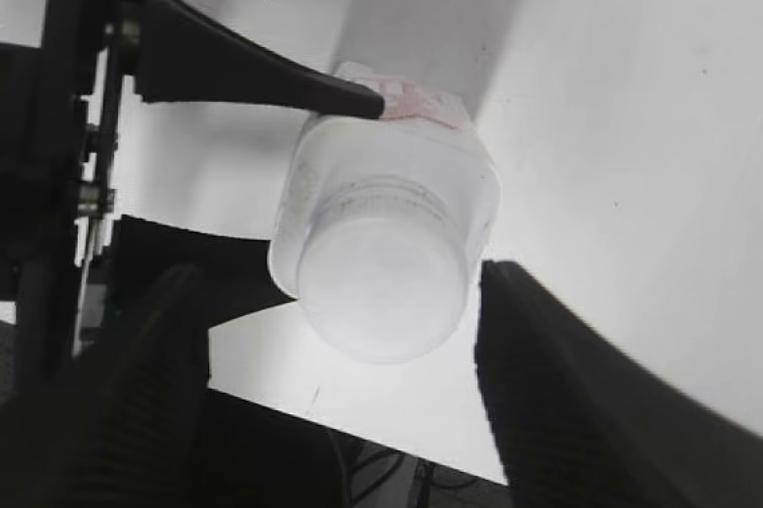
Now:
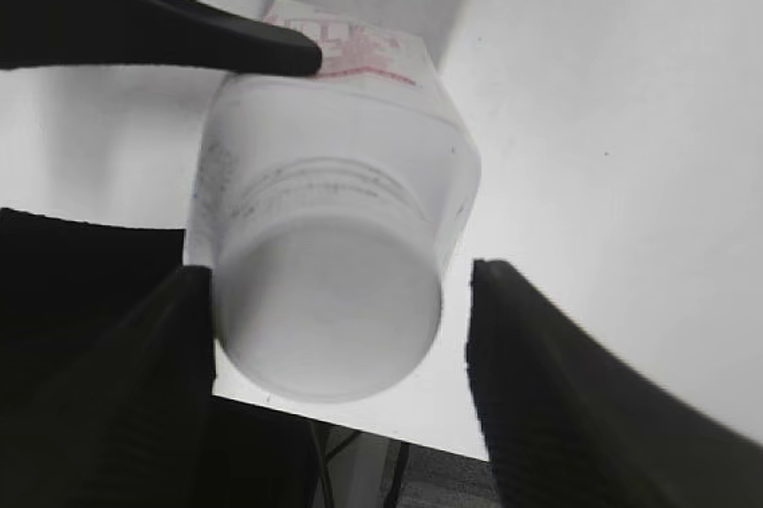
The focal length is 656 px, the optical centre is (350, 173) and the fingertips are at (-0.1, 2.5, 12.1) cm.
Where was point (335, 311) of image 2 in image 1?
[387, 288]
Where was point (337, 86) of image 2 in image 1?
[397, 125]
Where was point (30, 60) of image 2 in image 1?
[185, 97]
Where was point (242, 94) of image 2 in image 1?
[327, 128]
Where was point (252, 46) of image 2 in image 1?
[336, 95]
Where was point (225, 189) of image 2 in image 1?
[309, 198]
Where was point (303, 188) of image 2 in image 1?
[370, 197]
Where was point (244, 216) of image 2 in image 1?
[327, 214]
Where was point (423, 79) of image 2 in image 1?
[461, 126]
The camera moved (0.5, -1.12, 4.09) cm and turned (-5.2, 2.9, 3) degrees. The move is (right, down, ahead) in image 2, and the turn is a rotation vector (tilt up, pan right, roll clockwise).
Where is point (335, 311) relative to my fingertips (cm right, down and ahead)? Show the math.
Match in image 1: (387, 288)
Lens distortion: small
With the camera's turn undone = (387, 288) rotated by (5.2, -2.9, -3) degrees = (358, 226)
Disparity in y = 226 - 311 = -85 px
Pixels from centre = 226 - 173 = 53 px
Depth = (focal length * move down - pixels from centre * move ahead) / disparity = (656 * (-1.12) - 53 * 4.09) / (-85) = (-734.72 - 216.77) / (-85) = -951.49 / (-85) = 11.2 cm
Right of the camera = (x - centre x) * depth / focal length = (335 - 350) * 11.2 / 656 = -0.3 cm
Down from the camera = (y - centre y) * depth / focal length = (311 - 173) * 11.2 / 656 = 2.4 cm
Offset = (right, down, depth) - fingertips = (-0.3, 2.4, 11.2) - (-0.1, 2.5, 12.1) = (-0.2, -0.1, -0.9) cm
Would closing now pinch that exact spot? yes
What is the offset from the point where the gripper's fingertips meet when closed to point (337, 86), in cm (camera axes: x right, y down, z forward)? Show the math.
Match in image 1: (397, 125)
Lens distortion: small
With the camera's turn undone = (397, 125) rotated by (5.2, -2.9, -3) degrees = (360, 63)
Disparity in x = 360 - 337 = 23 px
Pixels from centre = 360 - 350 = 10 px
Depth = (focal length * move right - pixels from centre * move ahead) / disparity = (656 * 0.5 - 10 * 4.09) / 23 = (328 - 40.9) / 23 = 287.1 / 23 = 12.5 cm
Right of the camera = (x - centre x) * depth / focal length = (337 - 350) * 12.5 / 656 = -0.2 cm
Down from the camera = (y - centre y) * depth / focal length = (86 - 173) * 12.5 / 656 = -1.7 cm
Offset = (right, down, depth) - fingertips = (-0.2, -1.7, 12.5) - (-0.1, 2.5, 12.1) = (-0.1, -4.2, 0.4) cm
Would closing now pinch that exact spot? no
